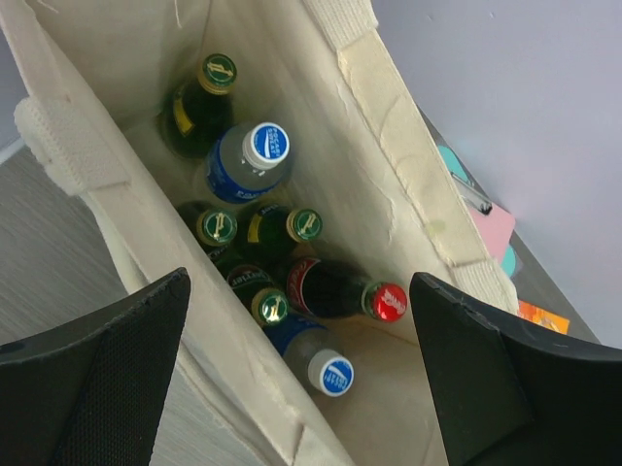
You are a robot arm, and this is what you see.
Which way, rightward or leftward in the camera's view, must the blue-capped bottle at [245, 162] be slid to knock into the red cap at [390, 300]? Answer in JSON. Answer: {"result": "rightward"}
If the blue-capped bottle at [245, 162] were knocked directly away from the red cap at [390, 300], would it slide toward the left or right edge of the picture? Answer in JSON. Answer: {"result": "left"}
